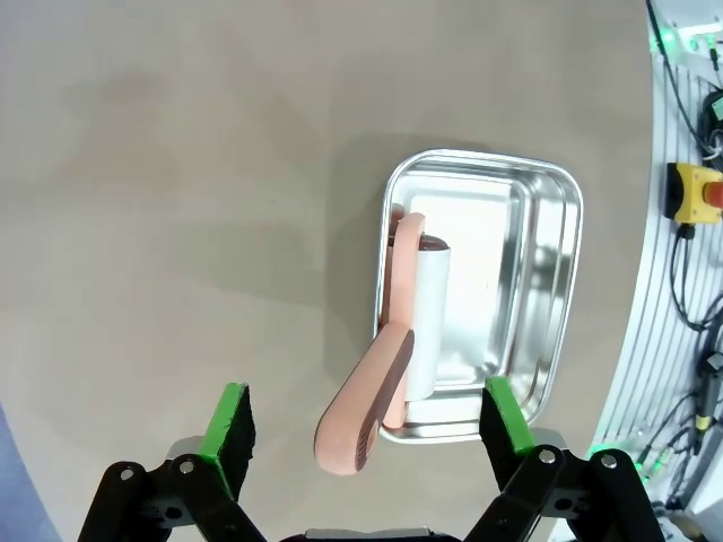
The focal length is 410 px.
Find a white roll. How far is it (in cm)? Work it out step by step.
Position in the image: (427, 321)
Edges: (420, 399), (435, 237)
Span in pixels = sqrt((435 - 420)^2 + (399 - 237)^2) = 163 px
Physical span ≈ 10.5 cm
Distance = focal length * physical span / span in pixels = 410 * 10.5 / 163 = 26.4 cm
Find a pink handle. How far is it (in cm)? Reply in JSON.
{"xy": [362, 418], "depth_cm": 13.6}
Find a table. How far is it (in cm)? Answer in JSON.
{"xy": [171, 226], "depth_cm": 25.8}
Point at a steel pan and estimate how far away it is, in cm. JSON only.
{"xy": [532, 293], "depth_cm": 28.0}
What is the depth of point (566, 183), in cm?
22.4
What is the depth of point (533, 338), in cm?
27.9
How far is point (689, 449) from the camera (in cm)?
57.2
